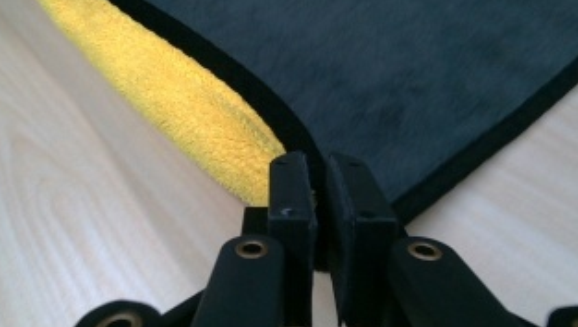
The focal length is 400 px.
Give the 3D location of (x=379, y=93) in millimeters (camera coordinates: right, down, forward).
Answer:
(45, -35, 204)

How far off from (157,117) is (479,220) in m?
0.155

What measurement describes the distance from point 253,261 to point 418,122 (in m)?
0.150

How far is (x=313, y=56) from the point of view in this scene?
0.222 m

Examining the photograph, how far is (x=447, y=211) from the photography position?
0.552 ft

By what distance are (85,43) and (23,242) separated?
127mm

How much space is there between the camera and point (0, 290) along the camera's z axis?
163 mm

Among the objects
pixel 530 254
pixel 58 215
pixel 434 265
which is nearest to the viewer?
pixel 434 265

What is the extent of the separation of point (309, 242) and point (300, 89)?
0.147m

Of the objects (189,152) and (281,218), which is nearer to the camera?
(281,218)

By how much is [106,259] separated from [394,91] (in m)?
0.156

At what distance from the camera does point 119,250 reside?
169 mm

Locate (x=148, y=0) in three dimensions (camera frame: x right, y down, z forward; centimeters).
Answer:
(-9.5, -11.0, 26.6)

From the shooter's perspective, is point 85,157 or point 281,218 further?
point 85,157

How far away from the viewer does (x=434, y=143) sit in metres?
0.186

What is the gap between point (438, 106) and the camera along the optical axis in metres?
0.197

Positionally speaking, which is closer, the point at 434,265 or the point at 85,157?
the point at 434,265

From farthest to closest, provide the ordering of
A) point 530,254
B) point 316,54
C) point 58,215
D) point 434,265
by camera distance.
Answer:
point 316,54 → point 58,215 → point 530,254 → point 434,265

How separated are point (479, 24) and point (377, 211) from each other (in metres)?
0.199

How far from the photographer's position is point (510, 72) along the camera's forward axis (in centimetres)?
20.6

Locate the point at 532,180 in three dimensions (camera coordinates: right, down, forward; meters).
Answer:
(0.103, 0.007, 0.173)

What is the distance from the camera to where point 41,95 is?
22.8cm

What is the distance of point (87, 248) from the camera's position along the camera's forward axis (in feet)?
0.560
